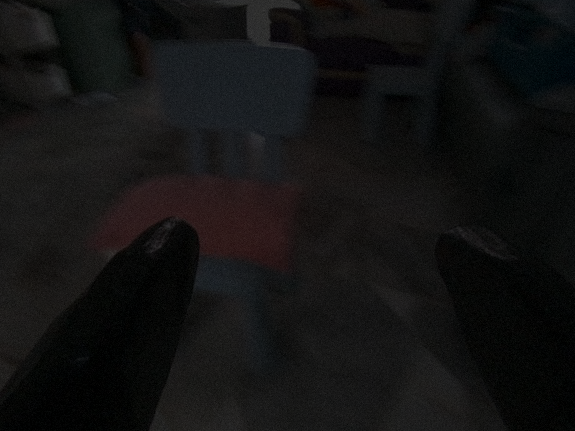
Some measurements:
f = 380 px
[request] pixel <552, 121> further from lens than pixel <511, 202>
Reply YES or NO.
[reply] NO
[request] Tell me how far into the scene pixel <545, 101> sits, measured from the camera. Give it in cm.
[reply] about 76.9 cm
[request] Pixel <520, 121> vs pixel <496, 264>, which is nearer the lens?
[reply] pixel <496, 264>
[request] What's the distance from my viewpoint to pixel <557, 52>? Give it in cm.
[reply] about 80.0 cm
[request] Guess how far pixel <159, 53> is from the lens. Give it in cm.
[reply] about 78.3 cm
